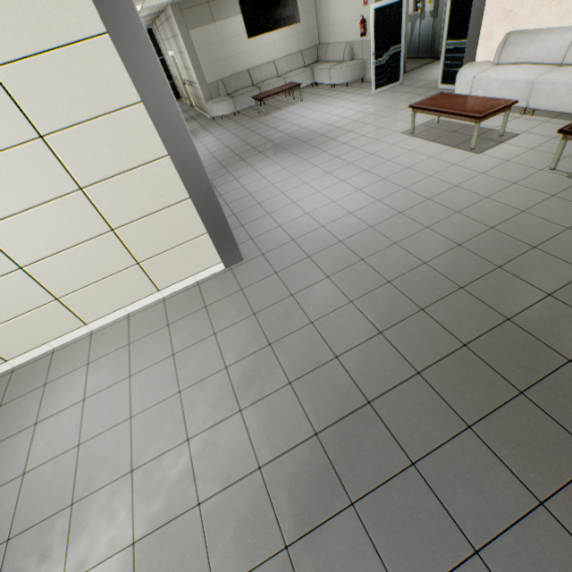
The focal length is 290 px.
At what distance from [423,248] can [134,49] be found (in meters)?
3.52

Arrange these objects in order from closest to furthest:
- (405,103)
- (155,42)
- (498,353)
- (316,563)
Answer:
(316,563) → (498,353) → (405,103) → (155,42)

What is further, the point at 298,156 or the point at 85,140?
the point at 298,156

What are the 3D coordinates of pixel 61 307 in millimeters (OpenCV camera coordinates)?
(-2740, 256, 3486)

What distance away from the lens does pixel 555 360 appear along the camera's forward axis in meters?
2.26

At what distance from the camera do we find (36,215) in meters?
2.87

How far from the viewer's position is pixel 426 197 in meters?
4.21

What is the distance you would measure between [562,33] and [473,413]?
6853 millimetres

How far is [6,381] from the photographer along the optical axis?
351cm

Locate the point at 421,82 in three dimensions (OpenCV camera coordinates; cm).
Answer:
(395, -593, 834)

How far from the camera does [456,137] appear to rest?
5.38 m

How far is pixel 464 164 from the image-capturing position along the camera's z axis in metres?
4.64

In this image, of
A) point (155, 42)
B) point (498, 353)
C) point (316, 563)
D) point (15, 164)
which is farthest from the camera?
point (155, 42)

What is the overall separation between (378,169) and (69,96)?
4.49 m

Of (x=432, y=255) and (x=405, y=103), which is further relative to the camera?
(x=405, y=103)

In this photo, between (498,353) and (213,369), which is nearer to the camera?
(498,353)

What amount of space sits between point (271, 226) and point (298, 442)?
10.7ft

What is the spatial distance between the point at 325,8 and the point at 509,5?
694 centimetres

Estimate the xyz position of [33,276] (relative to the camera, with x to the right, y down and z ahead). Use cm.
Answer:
(-280, -10, 317)

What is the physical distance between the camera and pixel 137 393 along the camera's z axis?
116 inches

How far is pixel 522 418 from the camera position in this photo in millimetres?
2039

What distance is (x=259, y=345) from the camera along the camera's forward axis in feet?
9.90

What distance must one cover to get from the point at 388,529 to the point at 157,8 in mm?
13157
